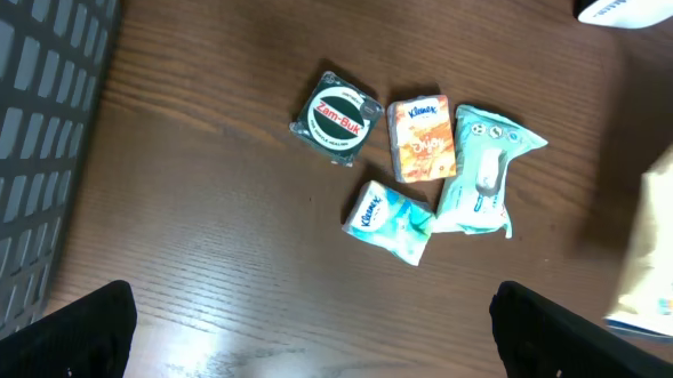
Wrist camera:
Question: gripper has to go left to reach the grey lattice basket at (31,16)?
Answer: Yes.

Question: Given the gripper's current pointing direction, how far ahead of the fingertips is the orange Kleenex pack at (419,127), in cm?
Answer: It's 24.2 cm.

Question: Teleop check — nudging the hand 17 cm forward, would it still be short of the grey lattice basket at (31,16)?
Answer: No.

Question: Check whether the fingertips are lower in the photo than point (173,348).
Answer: No.

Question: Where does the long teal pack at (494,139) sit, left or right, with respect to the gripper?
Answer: Right, judging by the image.

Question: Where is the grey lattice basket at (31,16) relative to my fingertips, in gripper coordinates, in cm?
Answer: Shift 13.5 cm left, 6.2 cm up and 12.2 cm forward.

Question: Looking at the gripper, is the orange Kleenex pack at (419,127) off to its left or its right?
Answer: It's right for the orange Kleenex pack at (419,127).

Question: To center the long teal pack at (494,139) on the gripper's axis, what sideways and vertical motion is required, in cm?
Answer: Aligning the claw with the long teal pack at (494,139) in gripper coordinates takes 16.7 cm right and 4.8 cm down.

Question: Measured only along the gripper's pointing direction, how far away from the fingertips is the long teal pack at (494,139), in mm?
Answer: 244 mm ahead.

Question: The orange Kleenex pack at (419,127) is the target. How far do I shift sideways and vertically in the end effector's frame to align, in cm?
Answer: In the gripper's frame, pointing the fingers straight at the orange Kleenex pack at (419,127) calls for a shift of 9.7 cm right and 3.6 cm down.

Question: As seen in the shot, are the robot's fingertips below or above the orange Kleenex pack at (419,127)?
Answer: In the shot, the robot's fingertips are below the orange Kleenex pack at (419,127).

